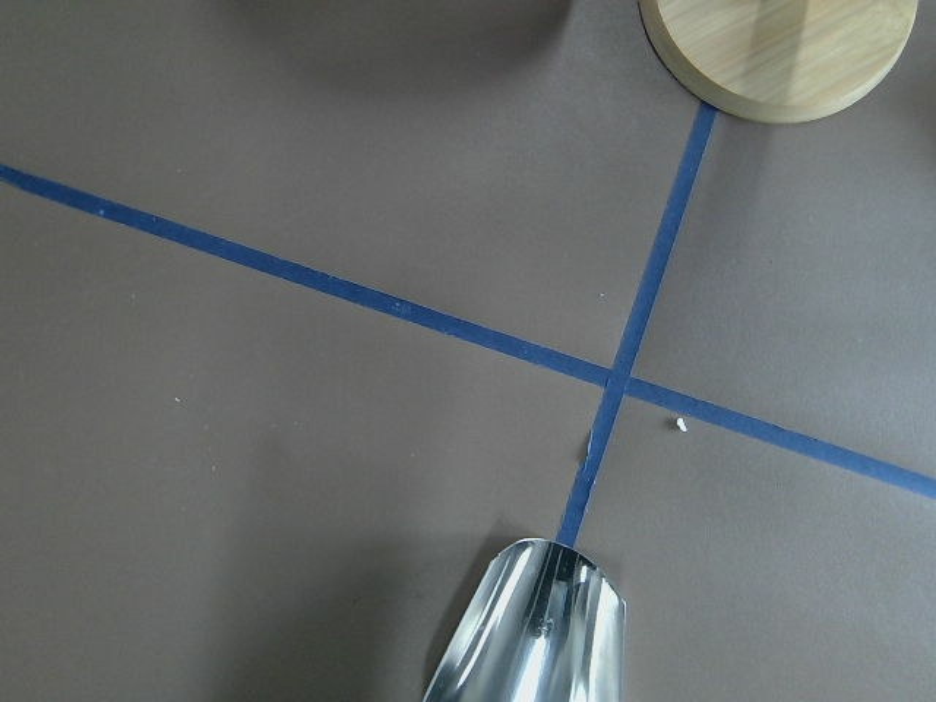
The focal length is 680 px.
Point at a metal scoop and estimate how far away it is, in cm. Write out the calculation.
Location: (537, 636)
Edges: (461, 620), (625, 620)
Size in pixels = 625 - 461 = 164 px
True size ~ 8.5 cm
Depth = focal length * true size / size in pixels = 680 * 8.5 / 164 = 35.2 cm
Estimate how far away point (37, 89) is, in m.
0.36
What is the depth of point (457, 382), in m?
0.36
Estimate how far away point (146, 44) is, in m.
0.37
